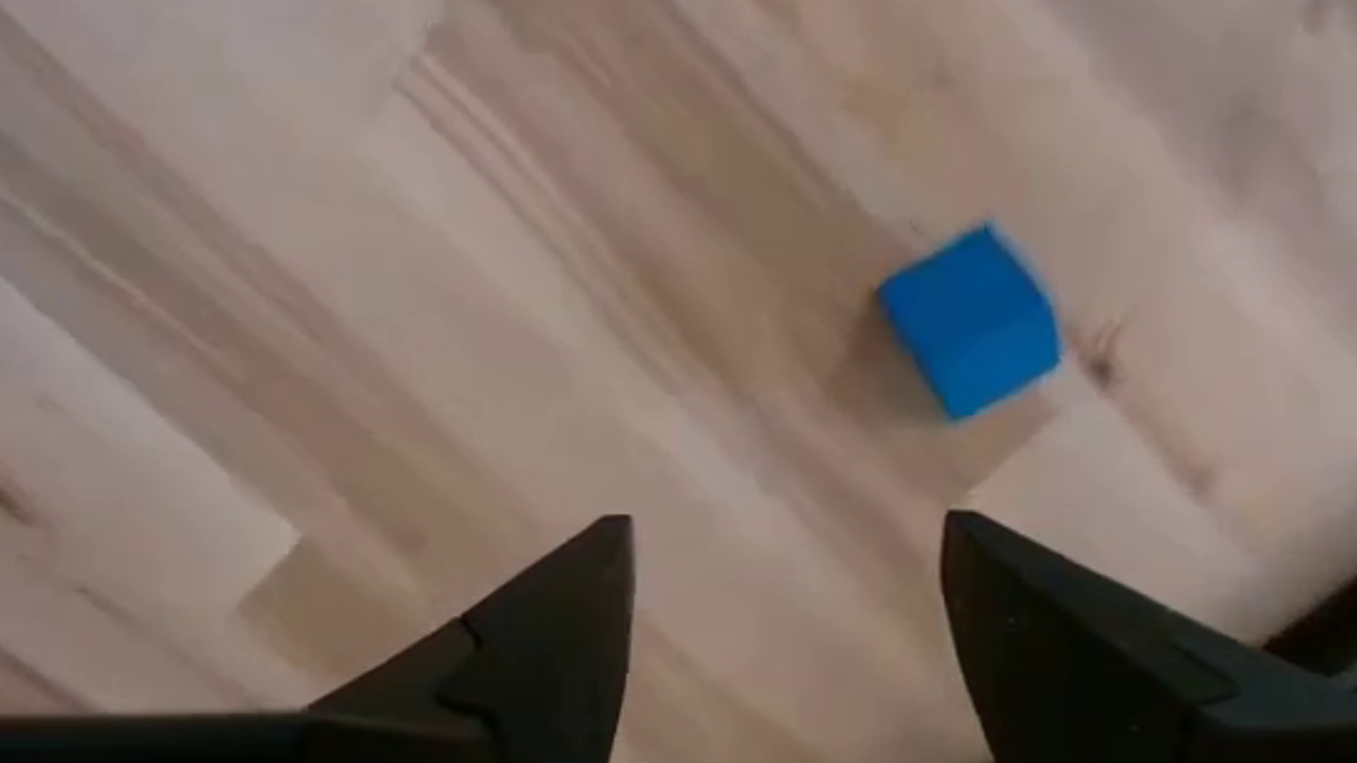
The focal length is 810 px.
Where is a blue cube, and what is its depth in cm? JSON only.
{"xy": [970, 324], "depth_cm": 18.4}
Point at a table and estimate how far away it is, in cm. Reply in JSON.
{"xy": [284, 331], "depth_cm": 20.4}
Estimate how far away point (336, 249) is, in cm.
19.8
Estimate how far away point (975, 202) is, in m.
0.20
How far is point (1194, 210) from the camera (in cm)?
19.5
